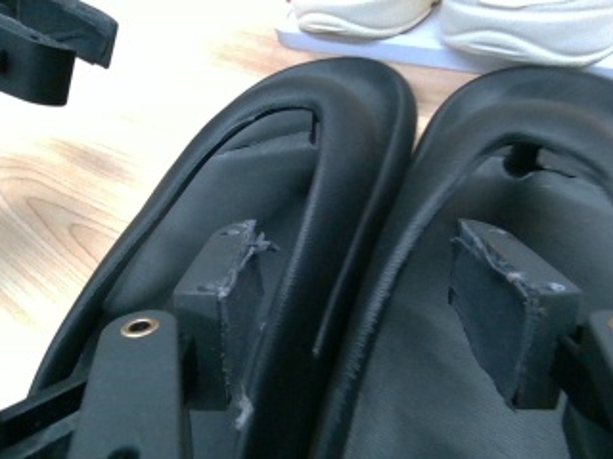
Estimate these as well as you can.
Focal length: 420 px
In the real scene, the spot at x=48, y=148 and the spot at x=234, y=243 are separated by 26.1 centimetres, point to point.
The camera sees the spot at x=510, y=69 at a depth of 18.5 centimetres.
Of the spot at x=297, y=354 and the spot at x=48, y=148, the more distant from the viewpoint is the spot at x=48, y=148.
In the depth comparison of the spot at x=453, y=169 and the spot at x=71, y=262, the closer one is the spot at x=453, y=169.
